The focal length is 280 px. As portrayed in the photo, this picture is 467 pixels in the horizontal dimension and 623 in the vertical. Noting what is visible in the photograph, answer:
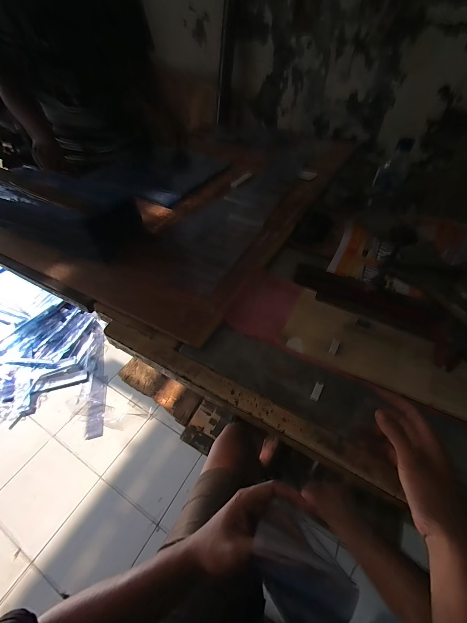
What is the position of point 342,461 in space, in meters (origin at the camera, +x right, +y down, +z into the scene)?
(0.151, 0.208, 0.385)

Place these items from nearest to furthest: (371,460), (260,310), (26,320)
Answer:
(371,460) < (260,310) < (26,320)

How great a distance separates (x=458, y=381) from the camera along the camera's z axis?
1.480 ft

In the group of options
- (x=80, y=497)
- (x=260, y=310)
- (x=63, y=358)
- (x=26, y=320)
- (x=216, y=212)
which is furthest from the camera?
(x=26, y=320)

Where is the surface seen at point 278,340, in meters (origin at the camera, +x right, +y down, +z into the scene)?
(0.082, 0.054, 0.509)

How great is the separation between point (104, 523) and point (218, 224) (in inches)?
46.23

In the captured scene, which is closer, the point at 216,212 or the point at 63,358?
the point at 216,212

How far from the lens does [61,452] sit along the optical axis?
1.21m

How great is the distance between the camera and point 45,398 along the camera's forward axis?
138.5 cm

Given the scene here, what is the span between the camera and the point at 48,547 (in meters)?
1.01

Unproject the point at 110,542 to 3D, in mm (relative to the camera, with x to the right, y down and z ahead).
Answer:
(-448, 839, 1006)

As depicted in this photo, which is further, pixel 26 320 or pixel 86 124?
pixel 26 320

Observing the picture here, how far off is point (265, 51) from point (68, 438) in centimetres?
220.0

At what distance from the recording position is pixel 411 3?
1123mm

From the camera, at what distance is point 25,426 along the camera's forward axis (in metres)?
1.31

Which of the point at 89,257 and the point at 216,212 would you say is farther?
the point at 216,212

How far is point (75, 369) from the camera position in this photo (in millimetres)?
1487

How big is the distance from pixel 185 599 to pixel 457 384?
55.1 centimetres

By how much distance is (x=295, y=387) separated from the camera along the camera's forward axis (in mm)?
445

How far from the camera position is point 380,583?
1.876 ft

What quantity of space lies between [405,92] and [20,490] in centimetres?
242.9

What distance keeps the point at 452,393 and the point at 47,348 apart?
1753mm

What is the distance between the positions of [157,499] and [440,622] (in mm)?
1049
